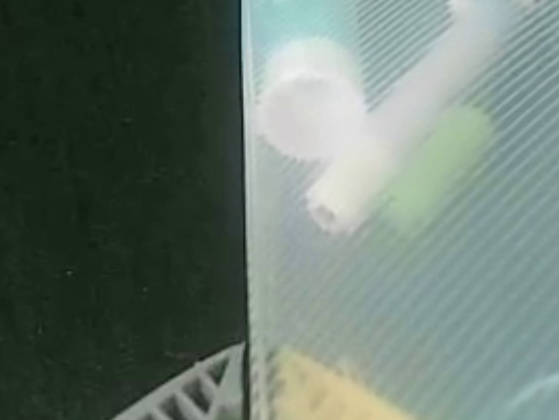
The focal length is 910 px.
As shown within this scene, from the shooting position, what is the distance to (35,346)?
0.289m

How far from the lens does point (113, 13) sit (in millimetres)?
277

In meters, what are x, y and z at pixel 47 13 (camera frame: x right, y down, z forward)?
(-0.068, -0.058, 0.279)

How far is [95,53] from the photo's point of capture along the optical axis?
27.8cm

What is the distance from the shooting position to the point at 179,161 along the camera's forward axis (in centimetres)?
27.8

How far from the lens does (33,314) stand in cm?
28.8

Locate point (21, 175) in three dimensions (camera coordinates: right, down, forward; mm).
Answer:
(-77, -10, 283)

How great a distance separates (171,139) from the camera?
278mm

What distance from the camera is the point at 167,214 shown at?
0.919 feet

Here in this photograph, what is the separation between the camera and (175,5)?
0.277 metres

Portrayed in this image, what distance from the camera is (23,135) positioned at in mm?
282
